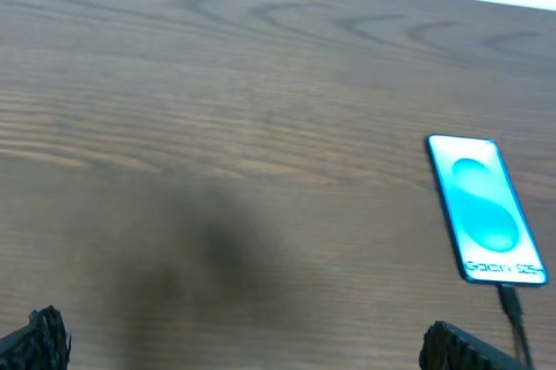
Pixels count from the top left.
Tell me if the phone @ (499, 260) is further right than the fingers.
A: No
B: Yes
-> B: Yes
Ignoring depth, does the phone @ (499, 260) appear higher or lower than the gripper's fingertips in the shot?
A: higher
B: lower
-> A: higher
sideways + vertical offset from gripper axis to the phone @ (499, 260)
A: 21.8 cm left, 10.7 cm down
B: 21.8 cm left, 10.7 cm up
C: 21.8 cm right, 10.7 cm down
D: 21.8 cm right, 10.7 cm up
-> C: 21.8 cm right, 10.7 cm down
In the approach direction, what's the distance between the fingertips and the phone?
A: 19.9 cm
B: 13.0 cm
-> A: 19.9 cm
